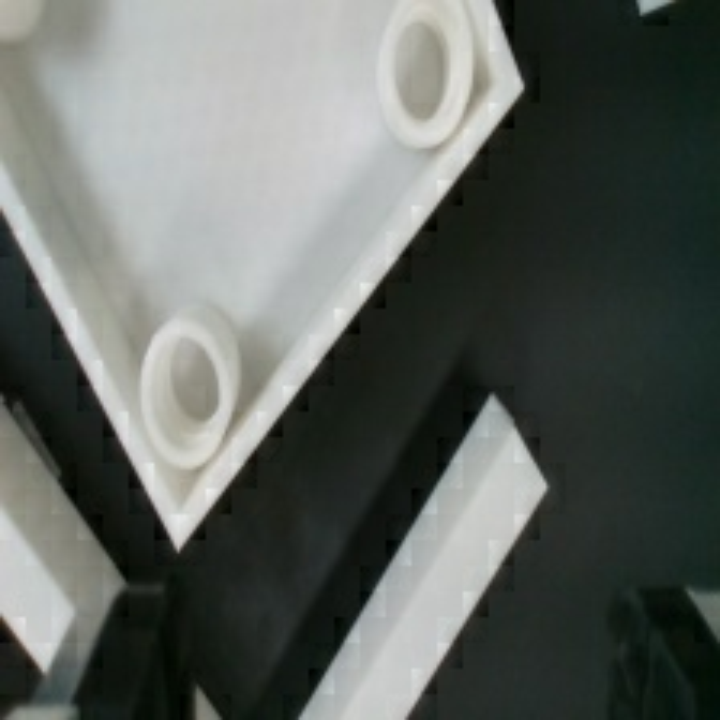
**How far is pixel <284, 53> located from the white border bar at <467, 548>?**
Straight line: 13.4 cm.

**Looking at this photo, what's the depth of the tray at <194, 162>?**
Its depth is about 20.7 cm.

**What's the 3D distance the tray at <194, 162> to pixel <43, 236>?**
It comes to 5.6 cm.

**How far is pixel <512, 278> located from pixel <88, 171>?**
Estimated: 17.8 cm.

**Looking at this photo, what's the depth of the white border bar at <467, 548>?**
About 20.2 cm.

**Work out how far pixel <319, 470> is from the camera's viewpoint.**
Maybe 22.6 cm.

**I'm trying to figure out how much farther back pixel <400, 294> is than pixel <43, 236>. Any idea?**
Just about 3.9 cm.

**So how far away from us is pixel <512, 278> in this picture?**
Estimated at 22.3 cm.

